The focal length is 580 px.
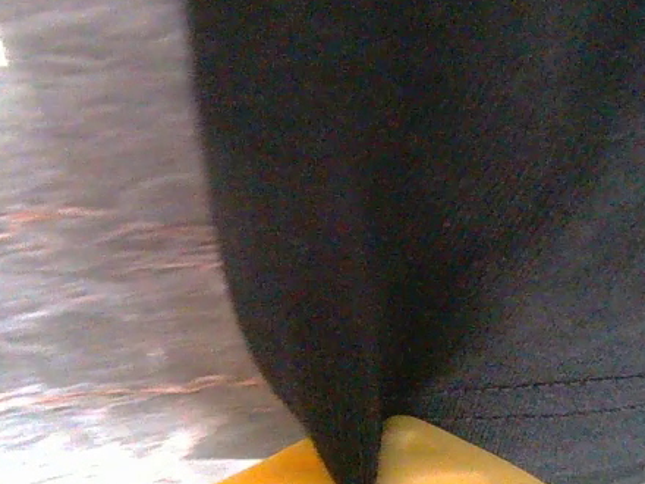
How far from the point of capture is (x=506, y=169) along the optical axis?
6.5cm

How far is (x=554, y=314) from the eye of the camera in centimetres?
7.9

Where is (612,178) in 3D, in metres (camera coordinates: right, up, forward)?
(0.035, 0.008, 0.068)

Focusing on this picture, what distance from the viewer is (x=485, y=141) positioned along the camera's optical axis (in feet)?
0.20

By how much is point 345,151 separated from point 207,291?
0.98 inches

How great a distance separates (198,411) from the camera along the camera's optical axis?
87 millimetres

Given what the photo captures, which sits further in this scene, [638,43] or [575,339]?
[575,339]

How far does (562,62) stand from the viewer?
0.191ft

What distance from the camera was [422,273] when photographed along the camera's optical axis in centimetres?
7.3

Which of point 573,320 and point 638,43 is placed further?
point 573,320

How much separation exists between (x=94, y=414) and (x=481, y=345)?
0.06 meters

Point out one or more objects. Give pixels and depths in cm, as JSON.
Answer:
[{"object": "black t-shirt", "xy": [510, 178], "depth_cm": 6.5}]

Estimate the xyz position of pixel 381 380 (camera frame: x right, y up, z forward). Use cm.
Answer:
(0.9, -2.0, 8.4)

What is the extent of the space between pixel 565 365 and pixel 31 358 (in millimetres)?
75

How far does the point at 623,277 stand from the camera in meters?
0.08

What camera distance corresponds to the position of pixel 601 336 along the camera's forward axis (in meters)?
0.08

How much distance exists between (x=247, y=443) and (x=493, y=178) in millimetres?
59
